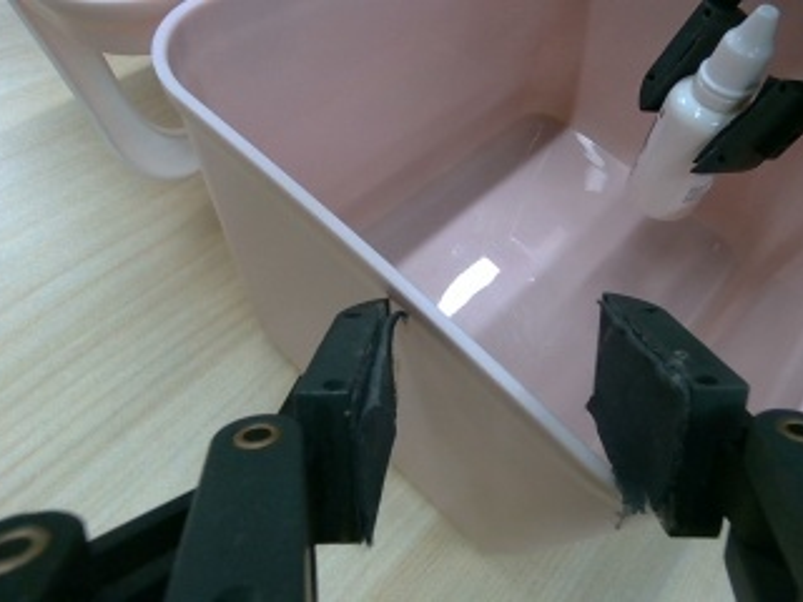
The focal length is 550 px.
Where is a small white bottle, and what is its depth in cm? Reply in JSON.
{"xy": [706, 99], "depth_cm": 18.5}
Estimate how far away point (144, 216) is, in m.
0.24
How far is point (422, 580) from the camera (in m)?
0.19
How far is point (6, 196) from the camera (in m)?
0.23
